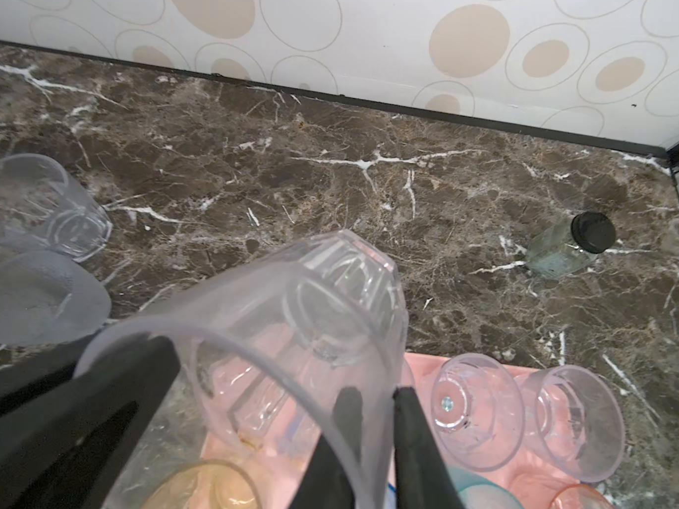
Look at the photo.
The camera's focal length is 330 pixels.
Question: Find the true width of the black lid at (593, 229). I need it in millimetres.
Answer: 43 mm

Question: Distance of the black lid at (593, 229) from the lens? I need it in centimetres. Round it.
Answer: 35 cm

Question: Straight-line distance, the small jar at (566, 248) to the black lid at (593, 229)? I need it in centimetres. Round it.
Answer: 3 cm

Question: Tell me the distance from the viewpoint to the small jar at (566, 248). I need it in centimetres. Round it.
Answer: 37 cm

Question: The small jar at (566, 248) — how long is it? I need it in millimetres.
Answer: 105 mm

